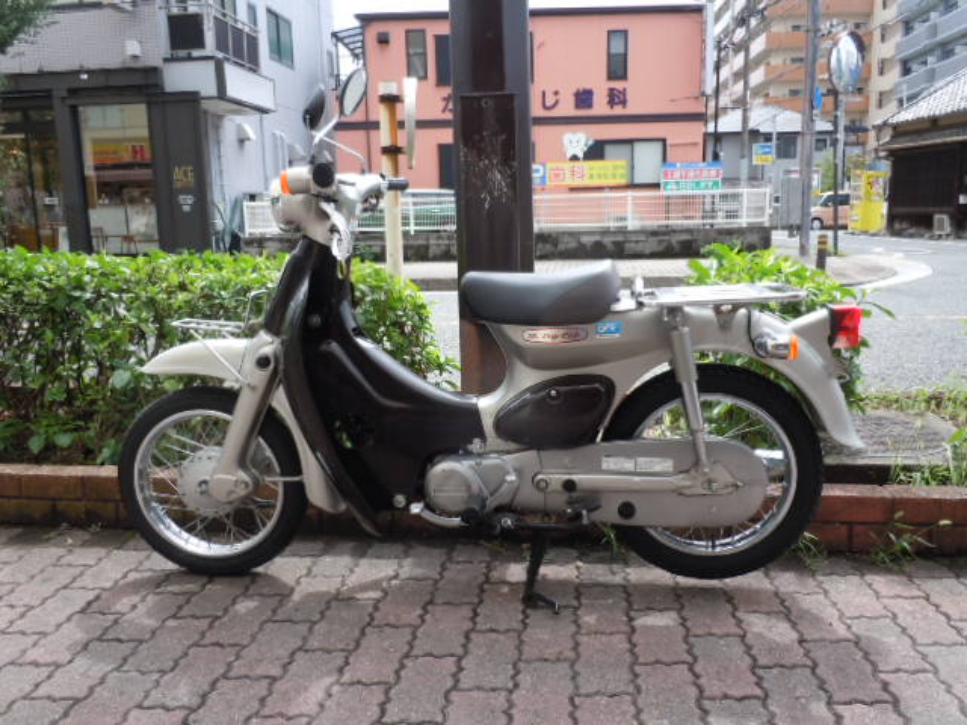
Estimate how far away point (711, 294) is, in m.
1.65
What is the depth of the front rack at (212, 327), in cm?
184.9
